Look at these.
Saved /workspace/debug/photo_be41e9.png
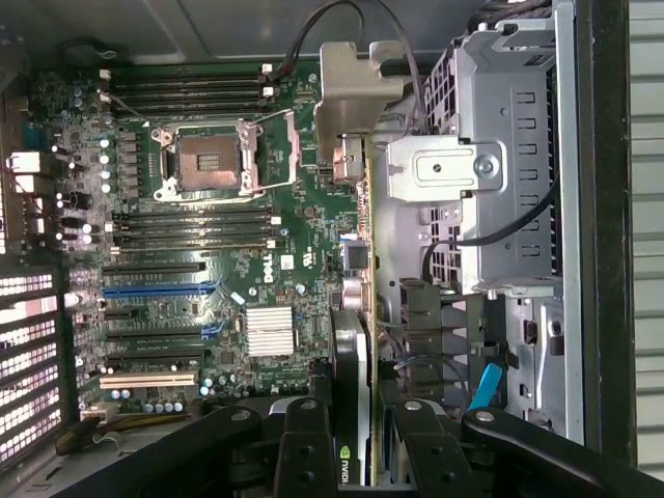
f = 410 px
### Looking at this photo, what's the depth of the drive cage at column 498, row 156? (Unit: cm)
30.2 cm

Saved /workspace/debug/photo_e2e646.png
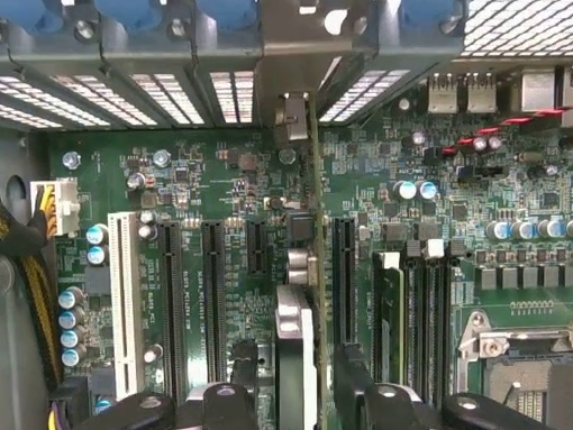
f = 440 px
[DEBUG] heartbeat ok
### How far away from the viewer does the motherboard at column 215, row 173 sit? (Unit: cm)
20.8 cm

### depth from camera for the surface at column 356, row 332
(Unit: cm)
21.5 cm

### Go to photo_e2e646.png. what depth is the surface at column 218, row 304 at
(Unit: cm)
20.9 cm

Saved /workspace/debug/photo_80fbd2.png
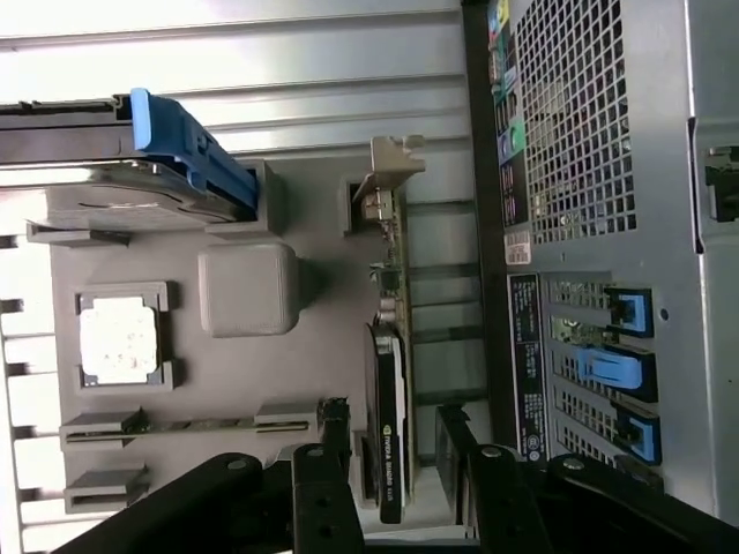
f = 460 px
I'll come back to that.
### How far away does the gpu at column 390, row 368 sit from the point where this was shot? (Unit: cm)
20.5 cm

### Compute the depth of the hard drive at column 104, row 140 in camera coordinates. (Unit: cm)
12.7 cm

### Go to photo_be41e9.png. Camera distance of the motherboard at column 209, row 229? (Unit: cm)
37.6 cm

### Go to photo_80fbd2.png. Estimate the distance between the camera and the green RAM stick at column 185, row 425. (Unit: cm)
26.3 cm

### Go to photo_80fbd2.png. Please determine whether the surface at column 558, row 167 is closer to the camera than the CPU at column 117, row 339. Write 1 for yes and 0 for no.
1

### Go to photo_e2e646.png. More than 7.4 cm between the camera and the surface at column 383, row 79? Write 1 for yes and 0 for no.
1

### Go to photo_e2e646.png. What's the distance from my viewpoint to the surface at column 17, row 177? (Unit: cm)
18.6 cm

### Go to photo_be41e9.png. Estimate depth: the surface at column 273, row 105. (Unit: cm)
37.5 cm

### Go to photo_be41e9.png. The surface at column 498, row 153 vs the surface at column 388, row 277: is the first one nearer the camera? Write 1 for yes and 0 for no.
1

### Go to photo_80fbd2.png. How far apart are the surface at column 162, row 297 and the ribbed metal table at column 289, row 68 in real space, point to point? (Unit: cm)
15.8 cm

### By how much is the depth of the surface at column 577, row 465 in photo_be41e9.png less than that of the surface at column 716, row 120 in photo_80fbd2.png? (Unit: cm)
3.6 cm

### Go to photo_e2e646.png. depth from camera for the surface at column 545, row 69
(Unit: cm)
18.8 cm

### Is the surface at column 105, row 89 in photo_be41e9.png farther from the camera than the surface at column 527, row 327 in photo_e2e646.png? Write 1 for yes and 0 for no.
1

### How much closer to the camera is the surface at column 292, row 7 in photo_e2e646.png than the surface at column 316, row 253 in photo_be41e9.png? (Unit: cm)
28.3 cm

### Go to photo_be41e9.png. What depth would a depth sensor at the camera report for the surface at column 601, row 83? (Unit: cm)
23.3 cm

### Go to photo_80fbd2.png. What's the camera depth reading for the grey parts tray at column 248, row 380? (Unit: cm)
27.7 cm

